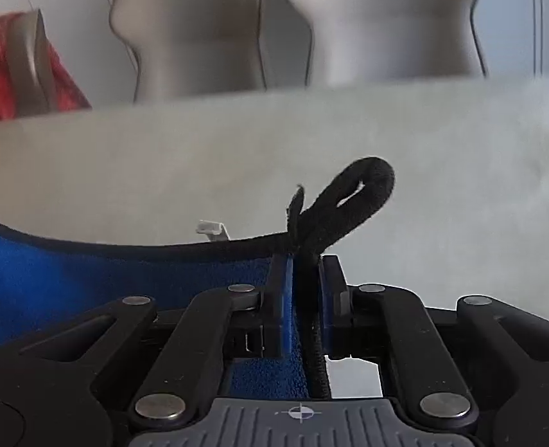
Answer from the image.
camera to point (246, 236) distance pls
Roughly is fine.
428 mm

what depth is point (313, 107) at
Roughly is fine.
563 mm

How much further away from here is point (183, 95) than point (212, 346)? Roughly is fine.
1147 mm

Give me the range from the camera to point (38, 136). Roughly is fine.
731 mm

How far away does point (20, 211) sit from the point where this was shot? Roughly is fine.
565 mm

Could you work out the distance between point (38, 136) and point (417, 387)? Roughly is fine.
803 mm

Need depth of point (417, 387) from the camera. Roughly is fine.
64 mm

